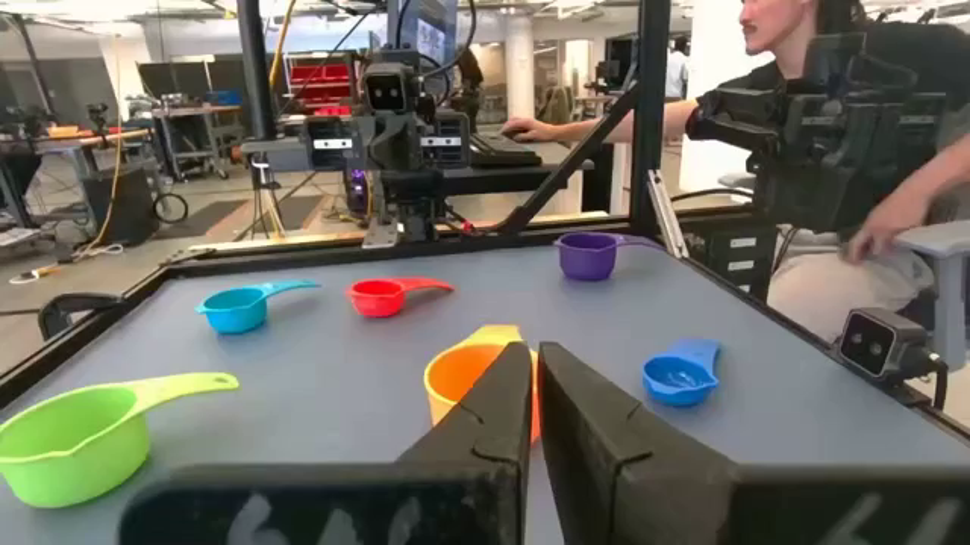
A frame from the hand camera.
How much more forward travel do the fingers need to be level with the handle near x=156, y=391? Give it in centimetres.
Roughly 20.3 cm.

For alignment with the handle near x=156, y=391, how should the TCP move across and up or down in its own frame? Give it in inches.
Move 9.8 in left and 5.6 in down.

